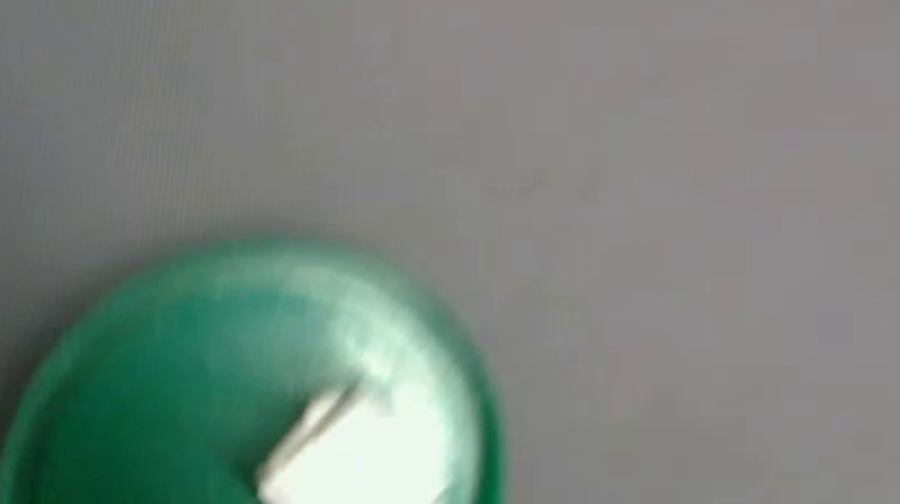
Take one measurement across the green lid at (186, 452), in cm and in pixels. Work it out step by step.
Real size: about 9.0 cm
Endpoints: (3, 452), (503, 452)
Size in pixels = 503 - 3 = 500 px
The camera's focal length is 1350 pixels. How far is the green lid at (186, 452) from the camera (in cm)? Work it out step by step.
Distance from the camera = focal length * real size / size in pixels = 1350 * 9.0 / 500 = 24.3 cm
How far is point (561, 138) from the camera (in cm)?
26.8
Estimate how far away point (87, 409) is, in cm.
24.1
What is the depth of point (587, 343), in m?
0.274
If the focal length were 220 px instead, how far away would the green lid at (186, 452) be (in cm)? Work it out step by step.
Distance from the camera = focal length * real size / size in pixels = 220 * 9.0 / 500 = 4.0 cm
